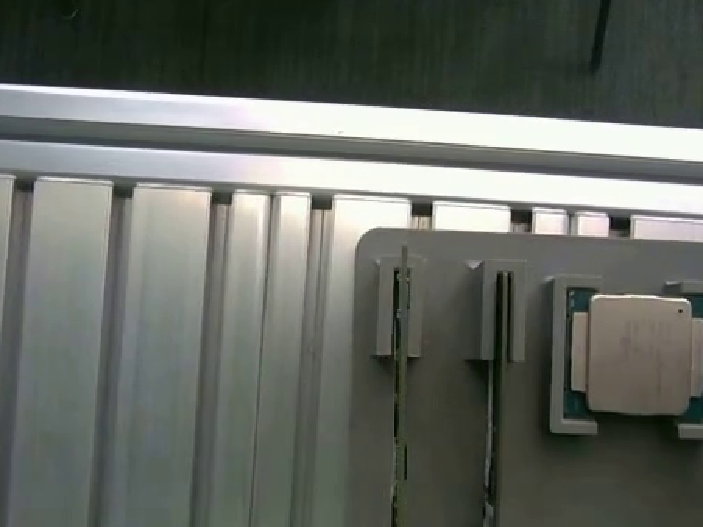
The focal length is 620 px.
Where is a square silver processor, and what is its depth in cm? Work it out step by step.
Position in the image: (638, 365)
Opposite edges: (572, 352), (696, 356)
Apparent size = √((696 − 572)² + (356 − 352)²) = 124 px
Real size ≈ 4.6 cm
Depth = focal length × real size ÷ apparent size = 620 × 4.6 ÷ 124 = 23.0 cm
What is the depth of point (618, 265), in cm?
23.8
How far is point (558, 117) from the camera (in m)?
1.096
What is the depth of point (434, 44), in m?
1.098
